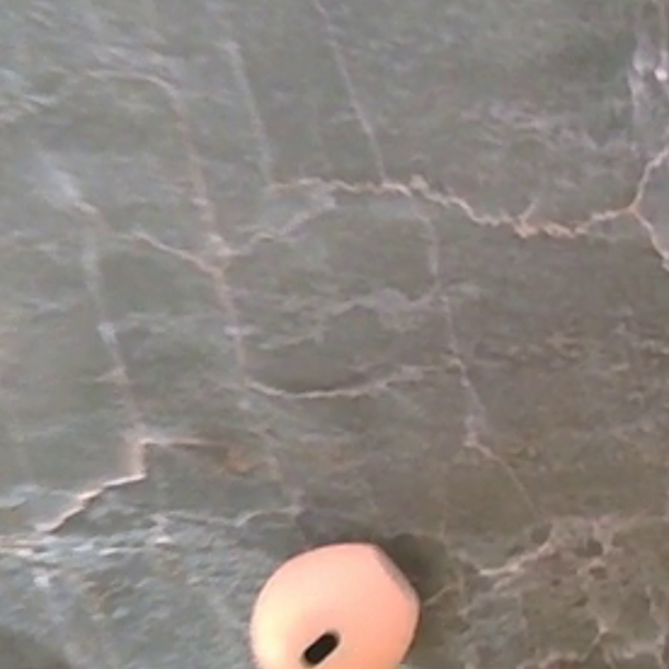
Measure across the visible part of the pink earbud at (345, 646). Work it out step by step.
Real span ≈ 1.6 cm
Edge pixels: (251, 637), (405, 653)
Apparent span = √((405 - 251)² + (653 - 637)²) = 155 px
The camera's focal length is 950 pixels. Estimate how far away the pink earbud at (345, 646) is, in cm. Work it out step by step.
Depth = focal length · real span / apparent span = 950 · 1.6 / 155 = 9.8 cm
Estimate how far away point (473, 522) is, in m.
0.096
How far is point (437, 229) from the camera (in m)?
0.086
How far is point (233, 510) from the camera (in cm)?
10.2
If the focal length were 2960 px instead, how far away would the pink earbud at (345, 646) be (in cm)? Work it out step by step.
Depth = focal length · real span / apparent span = 2960 · 1.6 / 155 = 30.6 cm
